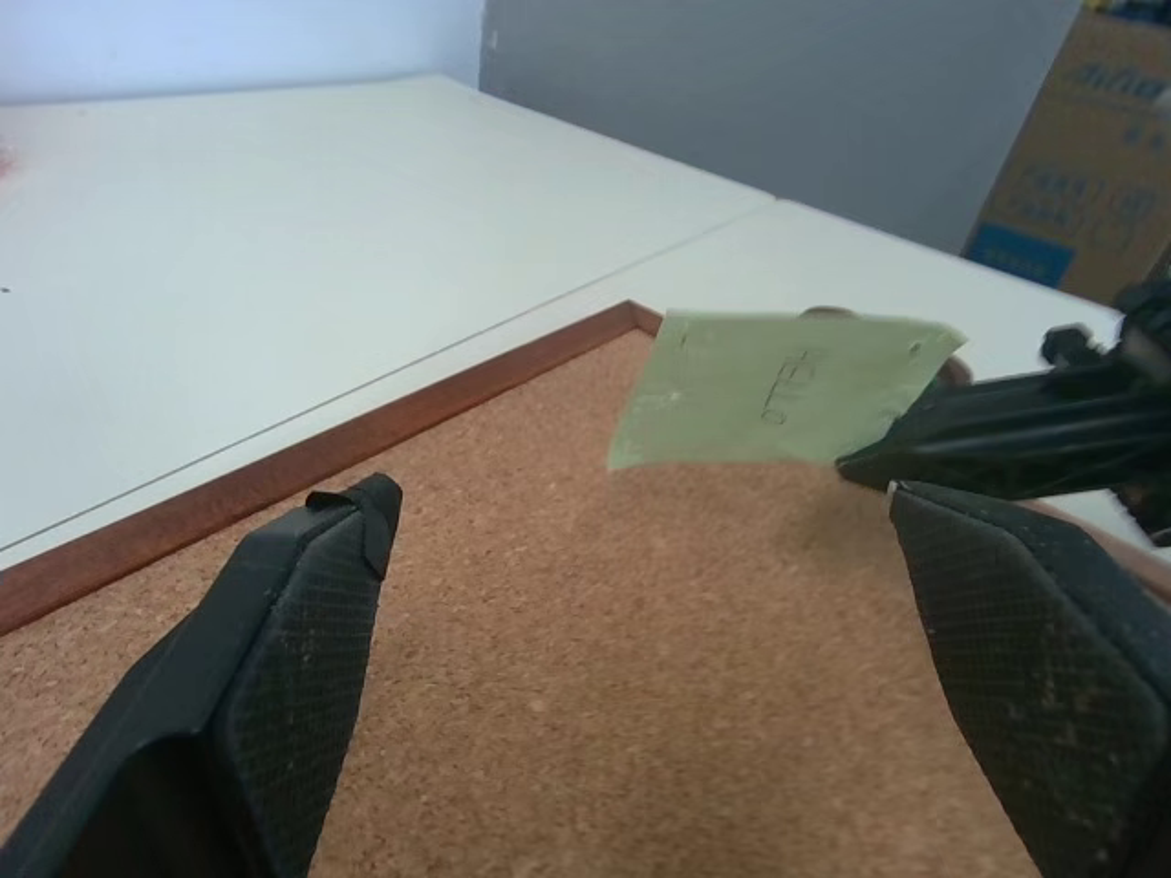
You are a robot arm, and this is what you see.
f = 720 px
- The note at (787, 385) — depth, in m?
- 0.176 meters
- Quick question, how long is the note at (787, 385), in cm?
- 7.4 centimeters
